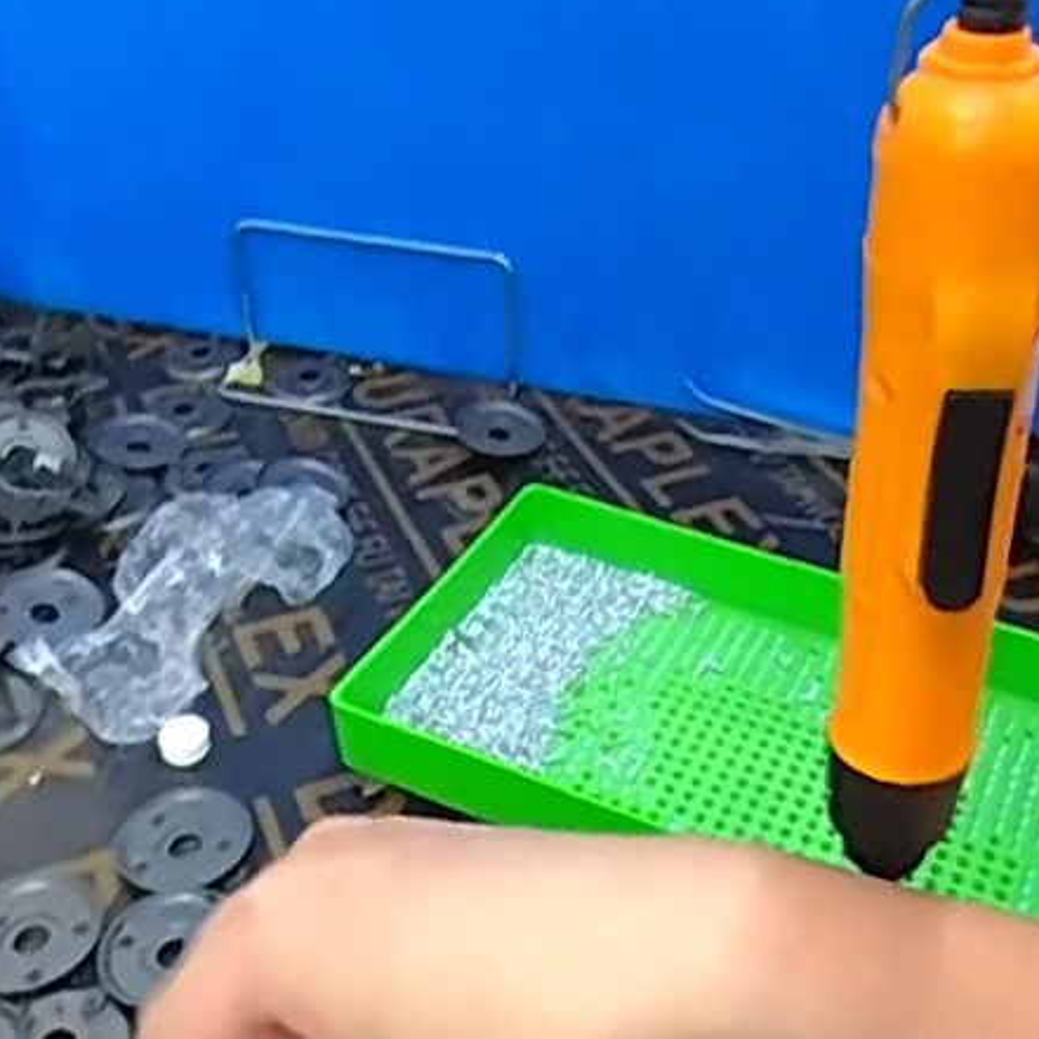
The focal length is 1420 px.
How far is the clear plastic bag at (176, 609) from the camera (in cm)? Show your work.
Endpoints: (67, 708), (323, 487)
Actual size ~ 13.8 cm
Apparent size = sqrt((323 - 67)**2 + (708 - 487)**2) = 338 px
Distance = focal length * actual size / apparent size = 1420 * 13.8 / 338 = 58.0 cm
